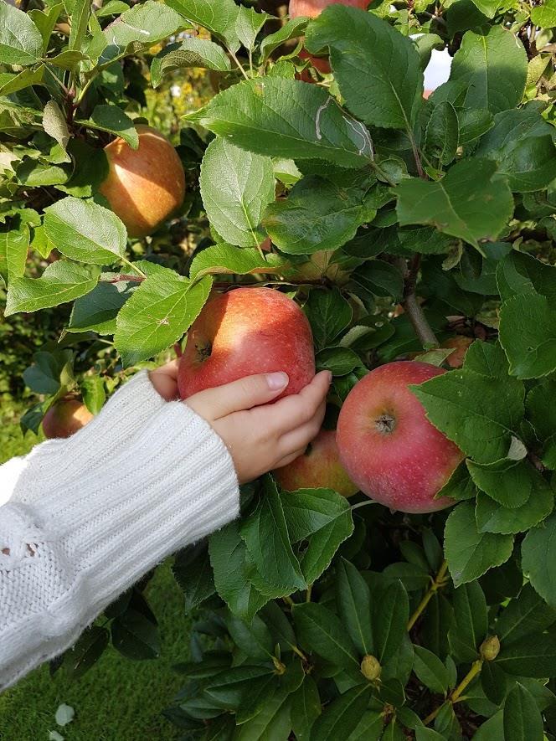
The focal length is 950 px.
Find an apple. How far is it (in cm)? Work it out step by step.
Pixel: (395, 439)
Edges: (375, 369), (415, 512)
Span in the image = √((415 − 375)² + (512 − 369)²) = 148 px
Physical span ≈ 8.0 cm
Distance from the camera = focal length × physical span ÷ span in the image = 950 × 8.0 ÷ 148 = 51.4 cm
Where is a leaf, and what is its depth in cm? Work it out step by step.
Pixel: (286, 122)
Edges: (189, 114), (368, 141)
Span in the image = √((368 − 189)² + (141 − 114)²) = 181 px
Physical span ≈ 8.7 cm
Distance from the camera = focal length × physical span ÷ span in the image = 950 × 8.7 ÷ 181 = 45.7 cm
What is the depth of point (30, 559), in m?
0.520
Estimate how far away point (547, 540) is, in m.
0.471
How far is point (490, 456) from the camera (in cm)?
46.4
